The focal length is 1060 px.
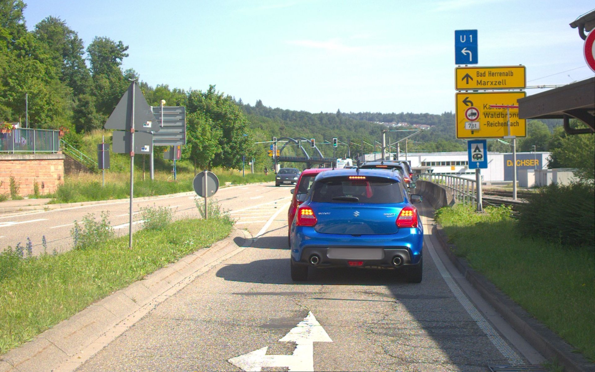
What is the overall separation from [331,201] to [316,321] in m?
3.50

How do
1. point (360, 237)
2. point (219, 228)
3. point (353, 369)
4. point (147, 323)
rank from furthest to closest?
point (219, 228), point (360, 237), point (147, 323), point (353, 369)

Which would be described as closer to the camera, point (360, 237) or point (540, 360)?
point (540, 360)

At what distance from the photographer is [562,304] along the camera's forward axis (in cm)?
972

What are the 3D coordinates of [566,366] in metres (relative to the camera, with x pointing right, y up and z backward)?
(2.04, -1.38, -7.99)

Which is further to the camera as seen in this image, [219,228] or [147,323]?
[219,228]

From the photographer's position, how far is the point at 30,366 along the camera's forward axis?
7.36 metres

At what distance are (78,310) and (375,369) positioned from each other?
3.07 m

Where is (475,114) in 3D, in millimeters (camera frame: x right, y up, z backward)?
(4616, 1725, -27181)

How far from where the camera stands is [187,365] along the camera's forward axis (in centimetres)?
800

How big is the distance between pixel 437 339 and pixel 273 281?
4626mm

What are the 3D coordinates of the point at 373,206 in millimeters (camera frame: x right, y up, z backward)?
(994, -310, -13454)

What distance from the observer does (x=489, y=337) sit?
30.7ft

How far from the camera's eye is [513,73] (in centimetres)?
2706

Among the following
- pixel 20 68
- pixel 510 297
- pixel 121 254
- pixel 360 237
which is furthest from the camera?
pixel 20 68

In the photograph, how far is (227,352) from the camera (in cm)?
849

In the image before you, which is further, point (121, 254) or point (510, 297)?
point (121, 254)

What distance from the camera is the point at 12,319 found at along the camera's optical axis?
353 inches

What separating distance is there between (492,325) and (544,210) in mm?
8746

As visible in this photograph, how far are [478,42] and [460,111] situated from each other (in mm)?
1811

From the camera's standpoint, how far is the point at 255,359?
8.26 metres

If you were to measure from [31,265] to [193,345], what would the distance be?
4069mm

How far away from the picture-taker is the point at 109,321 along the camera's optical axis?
9.74m
